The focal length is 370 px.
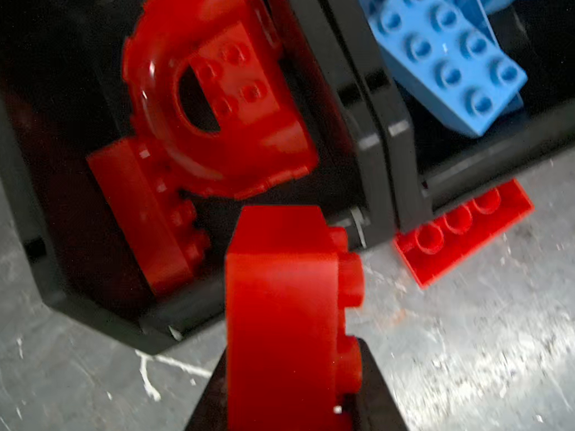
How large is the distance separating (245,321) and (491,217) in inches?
5.94

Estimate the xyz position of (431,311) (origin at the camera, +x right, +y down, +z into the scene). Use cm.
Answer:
(7.5, 4.5, 20.2)

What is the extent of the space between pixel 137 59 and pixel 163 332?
0.373ft

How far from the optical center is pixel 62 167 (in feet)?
0.468

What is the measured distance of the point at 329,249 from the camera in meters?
0.067

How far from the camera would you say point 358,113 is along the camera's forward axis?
11.8 centimetres

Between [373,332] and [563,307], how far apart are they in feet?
0.325

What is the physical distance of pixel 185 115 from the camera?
19.4 cm

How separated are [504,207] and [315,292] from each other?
0.483 feet

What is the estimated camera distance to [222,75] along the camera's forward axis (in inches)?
6.18

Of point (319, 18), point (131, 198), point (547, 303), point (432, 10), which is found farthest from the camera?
point (547, 303)

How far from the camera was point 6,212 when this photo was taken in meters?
0.210

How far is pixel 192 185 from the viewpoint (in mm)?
186

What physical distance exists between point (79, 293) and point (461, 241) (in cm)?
15.8

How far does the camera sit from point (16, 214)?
12.6 centimetres

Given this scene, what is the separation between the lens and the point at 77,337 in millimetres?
213

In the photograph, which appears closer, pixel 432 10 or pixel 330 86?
pixel 330 86

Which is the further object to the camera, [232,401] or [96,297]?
[96,297]

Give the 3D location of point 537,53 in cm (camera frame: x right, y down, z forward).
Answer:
(13.4, -8.1, 18.6)

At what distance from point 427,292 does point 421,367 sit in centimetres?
3.6

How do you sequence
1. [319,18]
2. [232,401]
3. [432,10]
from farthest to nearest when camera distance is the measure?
[432,10]
[319,18]
[232,401]

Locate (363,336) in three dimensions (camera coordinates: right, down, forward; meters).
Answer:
(0.040, 0.057, 0.205)
